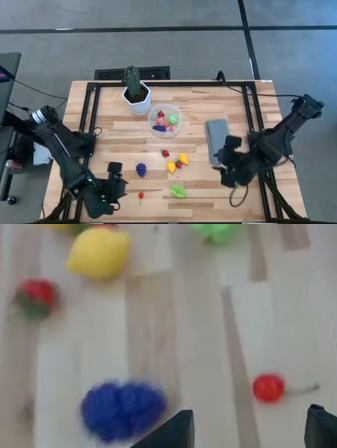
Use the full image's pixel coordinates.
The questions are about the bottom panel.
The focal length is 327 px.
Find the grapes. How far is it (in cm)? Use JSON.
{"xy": [123, 408], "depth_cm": 24.0}
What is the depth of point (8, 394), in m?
0.297
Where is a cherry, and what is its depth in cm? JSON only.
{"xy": [268, 387], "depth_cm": 25.2}
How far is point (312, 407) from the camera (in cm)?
25.4
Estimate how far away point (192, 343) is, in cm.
28.8
